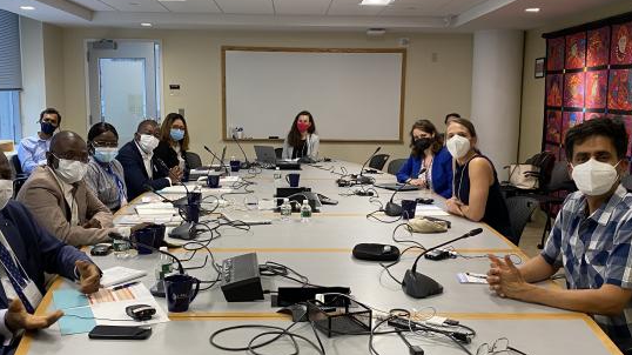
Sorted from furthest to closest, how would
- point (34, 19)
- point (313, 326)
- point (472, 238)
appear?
point (34, 19) → point (472, 238) → point (313, 326)

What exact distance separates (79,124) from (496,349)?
7952 millimetres

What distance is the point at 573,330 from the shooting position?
176cm

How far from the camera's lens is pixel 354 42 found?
8.60 meters

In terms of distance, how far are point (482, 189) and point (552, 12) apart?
158 inches

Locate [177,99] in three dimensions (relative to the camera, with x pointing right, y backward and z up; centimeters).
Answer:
(-199, -855, 112)

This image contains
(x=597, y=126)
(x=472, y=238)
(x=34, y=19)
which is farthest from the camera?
(x=34, y=19)

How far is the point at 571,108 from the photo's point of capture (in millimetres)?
6965

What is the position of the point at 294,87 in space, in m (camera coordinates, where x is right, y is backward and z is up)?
(-0.32, -8.63, 1.30)

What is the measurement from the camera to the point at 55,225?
2676 millimetres

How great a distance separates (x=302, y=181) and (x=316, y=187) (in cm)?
40

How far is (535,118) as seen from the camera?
7964 mm

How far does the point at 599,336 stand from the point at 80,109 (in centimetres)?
804

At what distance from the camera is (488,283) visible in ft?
7.15

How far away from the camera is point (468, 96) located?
29.2 ft

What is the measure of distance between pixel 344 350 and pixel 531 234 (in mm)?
5571

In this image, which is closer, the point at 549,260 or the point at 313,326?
the point at 313,326

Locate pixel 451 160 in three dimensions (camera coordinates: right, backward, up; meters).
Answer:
(1.00, -4.44, 0.13)

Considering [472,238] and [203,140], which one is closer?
[472,238]

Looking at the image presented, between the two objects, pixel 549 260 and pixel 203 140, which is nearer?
pixel 549 260

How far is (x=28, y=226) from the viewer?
2195 millimetres

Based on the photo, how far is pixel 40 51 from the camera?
7590mm

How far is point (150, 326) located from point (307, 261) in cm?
89
